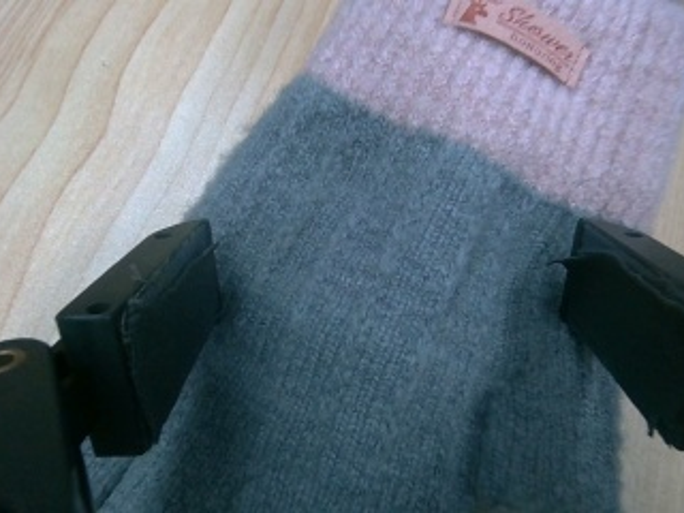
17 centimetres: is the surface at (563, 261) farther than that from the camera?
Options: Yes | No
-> No
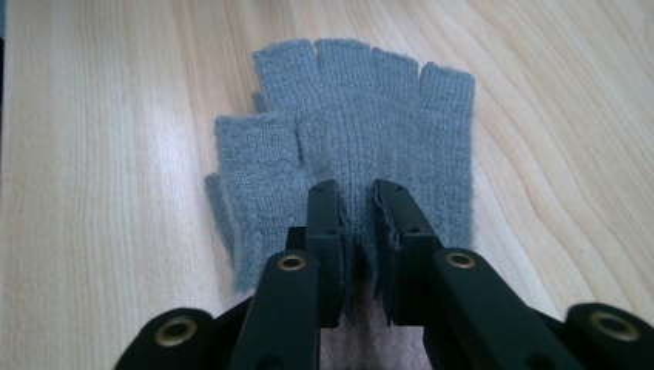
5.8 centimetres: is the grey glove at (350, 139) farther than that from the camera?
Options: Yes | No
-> Yes
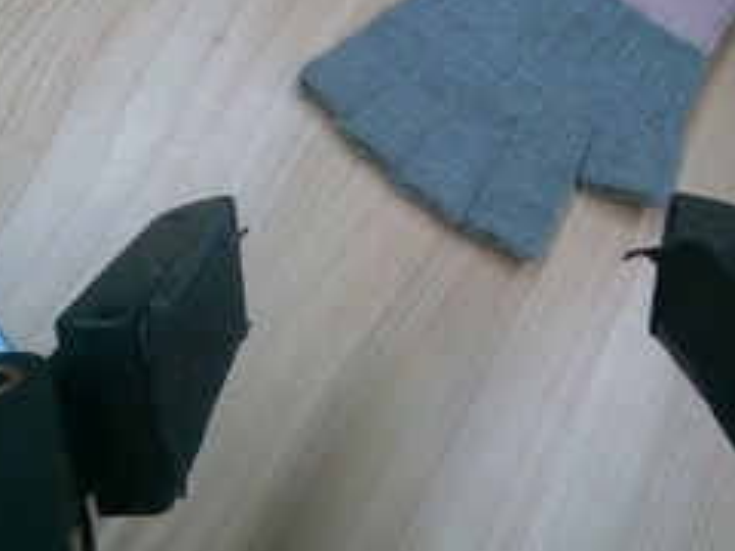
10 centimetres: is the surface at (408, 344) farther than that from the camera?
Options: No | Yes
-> Yes
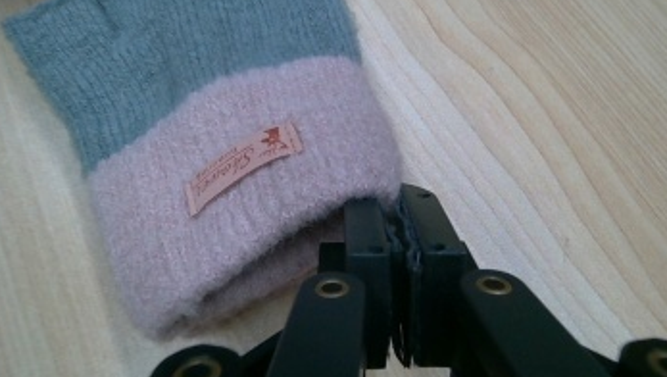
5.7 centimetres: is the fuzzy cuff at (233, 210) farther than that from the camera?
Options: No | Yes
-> Yes
